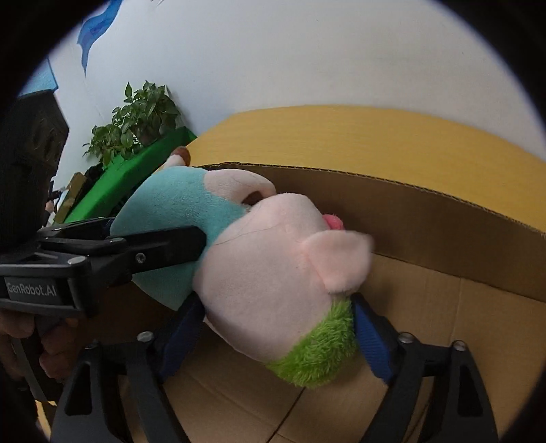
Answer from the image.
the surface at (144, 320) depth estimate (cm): 17.0
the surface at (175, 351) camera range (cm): 7.3
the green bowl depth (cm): Not in view
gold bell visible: No
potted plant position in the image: (136, 115)
